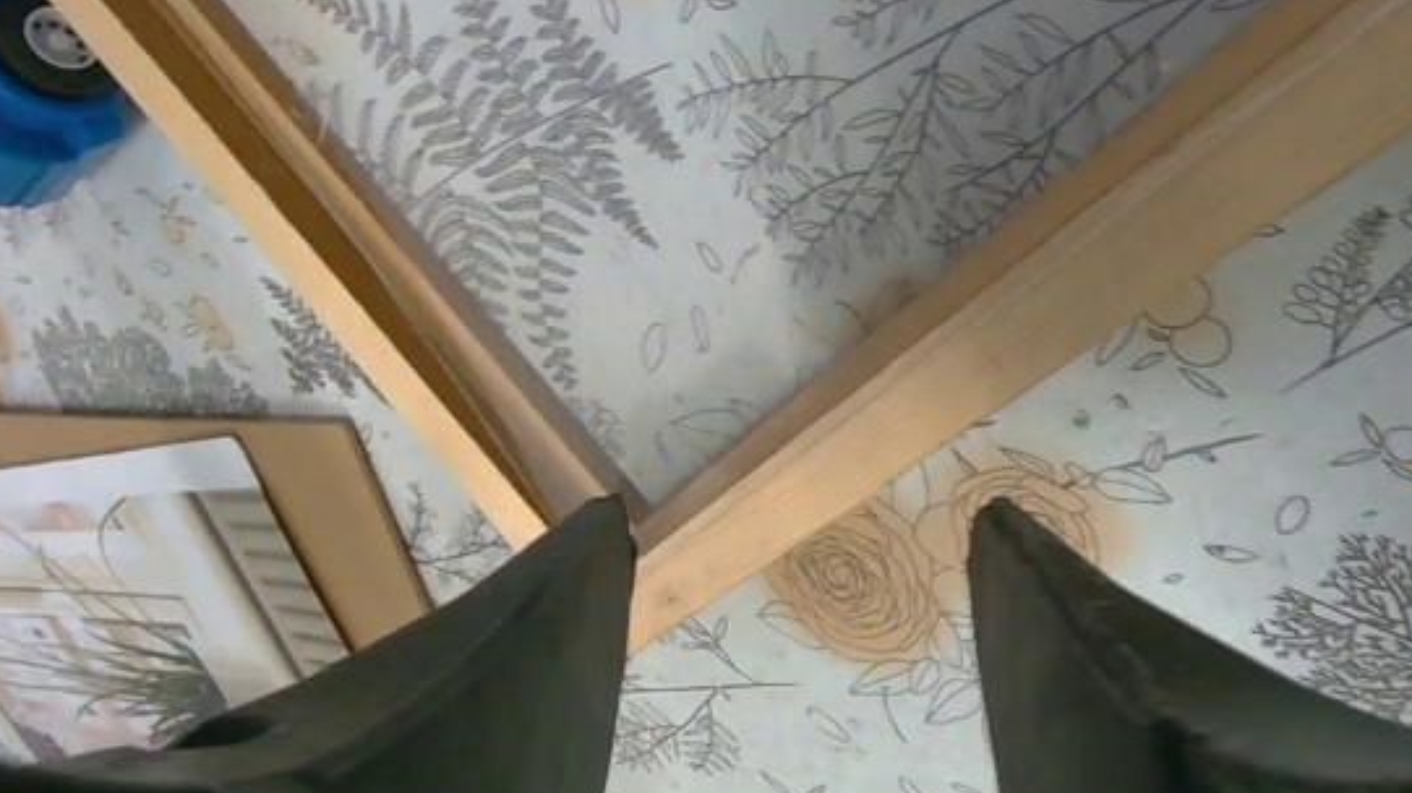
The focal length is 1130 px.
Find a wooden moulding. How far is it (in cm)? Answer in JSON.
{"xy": [465, 392], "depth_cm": 23.4}
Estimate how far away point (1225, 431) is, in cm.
16.6
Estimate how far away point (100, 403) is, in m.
0.36
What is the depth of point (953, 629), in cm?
21.2
